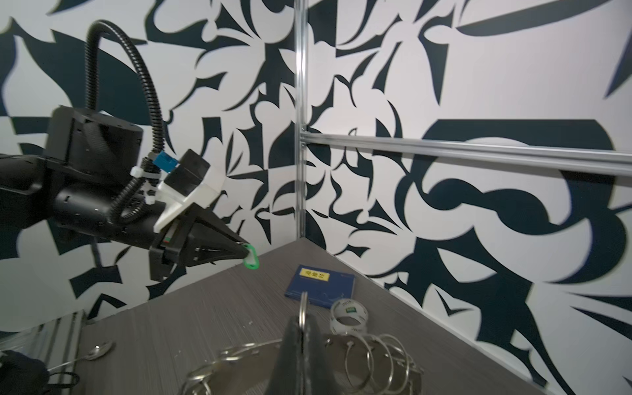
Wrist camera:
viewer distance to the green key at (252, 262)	30.8 centimeters.
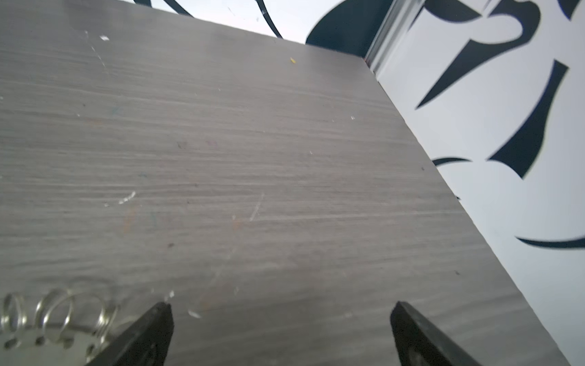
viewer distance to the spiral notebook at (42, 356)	10.3 centimeters.
